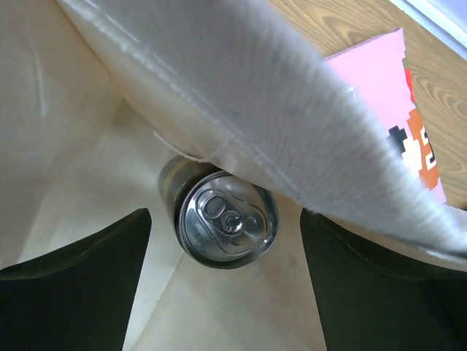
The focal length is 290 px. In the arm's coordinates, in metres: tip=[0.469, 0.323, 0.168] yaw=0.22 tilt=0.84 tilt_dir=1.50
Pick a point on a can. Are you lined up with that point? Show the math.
Can: at (224, 217)
Going straight down, the gripper lands at: (223, 214)
Error right in the image ~ -0.001 m
Error up in the image ~ -0.001 m
Image right, in the arm's axes = (cos(yaw), sin(yaw)) = (cos(0.22), sin(0.22)) = (0.976, 0.218)
Image up, in the arm's axes = (-sin(yaw), cos(yaw)) = (-0.218, 0.976)
Move = error right * image right + error up * image up = -0.001 * (0.976, 0.218) + (-0.001) * (-0.218, 0.976) = (-0.001, -0.001) m
Goal = tip + move = (0.469, 0.323) + (-0.001, -0.001) = (0.468, 0.322) m
Distance to move = sqrt((-0.001)**2 + (-0.001)**2) = 0.001 m
Lined up (within 0.02 m)? 0.001 < 0.02, so yes
